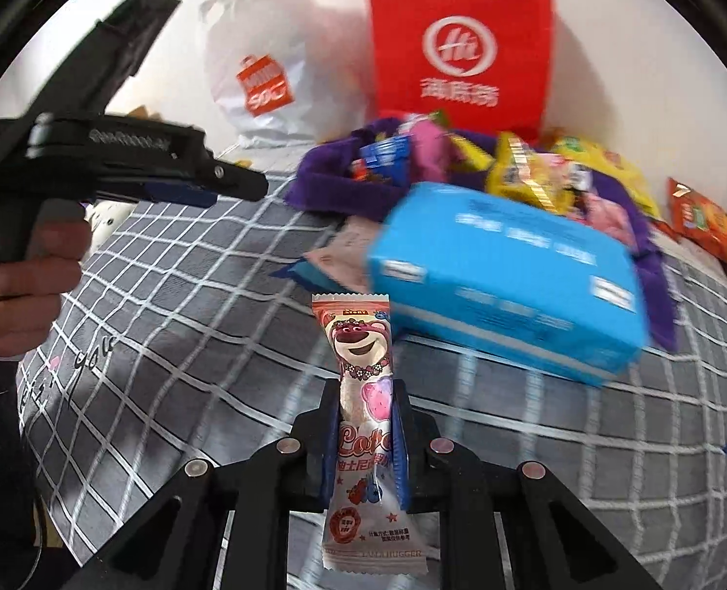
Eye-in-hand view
- Depth estimate for the surface at (419,131), please.
- Looks like 23.4 centimeters.
- I'm trying to figure out if the surface at (113,271) or the surface at (146,237) is closer to the camera. Which?
- I'd say the surface at (113,271).
- what depth is the surface at (520,511) at
- 5.2 centimeters.
- which of the surface at (161,321) and the surface at (166,533) does the camera see from farther away
- The surface at (161,321).
- What's the range from the camera to the surface at (576,130)?
- I'd say 33.2 centimeters.
- Distance, the surface at (520,511) to the surface at (576,130)?
- The distance is about 51.6 centimeters.
